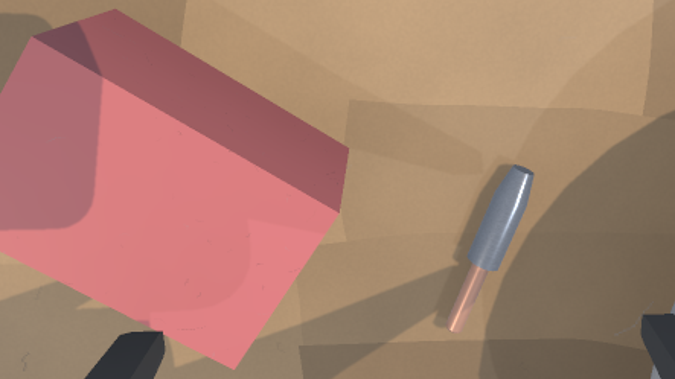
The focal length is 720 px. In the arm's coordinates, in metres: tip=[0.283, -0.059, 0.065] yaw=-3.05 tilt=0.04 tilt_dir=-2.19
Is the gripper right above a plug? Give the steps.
Plug: at (492, 239)
Going straight down, the gripper lands at: (399, 225)
Gap right in the picture ≈ 0.020 m
Gap up in the picture ≈ -0.001 m
Picture right, in the arm's axes = (cos(yaw), sin(yaw)) = (cos(-3.05), sin(-3.05)) = (-0.996, -0.091)
Picture up, in the arm's axes = (-sin(yaw), cos(yaw)) = (0.091, -0.996)
Move = gap right × picture right + gap up × picture up = 0.020 × (-0.996, -0.091) + (-0.001) × (0.091, -0.996) = (-0.020, -0.001) m
Goal = tip + move = (0.283, -0.059) + (-0.020, -0.001) = (0.263, -0.060) m
Distance to move = √((-0.020)² + (-0.001)²) = 0.02002 m
Lined up (within 0.02 m)? 0.02002 ≥ 0.02, so no
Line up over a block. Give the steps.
Block: at (150, 183)
Going straight down, the gripper lands at: (399, 225)
Gap right in the picture ≈ -0.040 m
Gap up in the picture ≈ 0.025 m
Picture right, in the arm's axes = (cos(yaw), sin(yaw)) = (cos(-3.05), sin(-3.05)) = (-0.996, -0.091)
Picture up, in the arm's axes = (-sin(yaw), cos(yaw)) = (0.091, -0.996)
Move = gap right × picture right + gap up × picture up = -0.040 × (-0.996, -0.091) + 0.025 × (0.091, -0.996) = (0.042, -0.021) m
Goal = tip + move = (0.283, -0.059) + (0.042, -0.021) = (0.325, -0.080) m
Distance to move = √(0.042² + (-0.021)²) = 0.047 m
Already lined up (within 0.02 m)? 0.047 ≥ 0.02, so no
